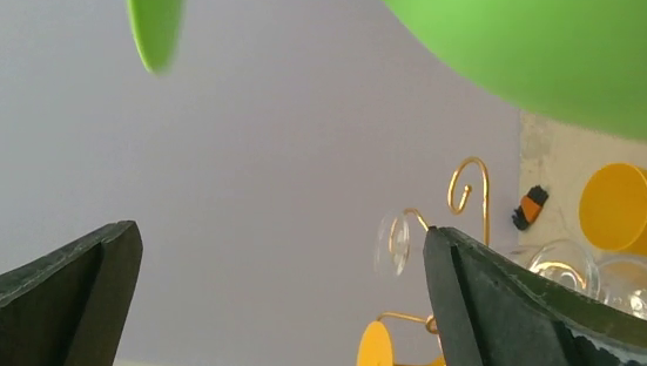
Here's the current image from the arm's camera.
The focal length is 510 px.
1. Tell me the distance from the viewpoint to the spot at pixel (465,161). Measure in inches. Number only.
33.5
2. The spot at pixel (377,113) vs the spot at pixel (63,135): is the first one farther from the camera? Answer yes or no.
Yes.
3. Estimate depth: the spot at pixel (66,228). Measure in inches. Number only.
26.3
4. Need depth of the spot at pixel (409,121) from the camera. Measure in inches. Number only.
33.6
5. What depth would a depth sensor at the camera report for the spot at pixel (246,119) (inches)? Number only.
30.5
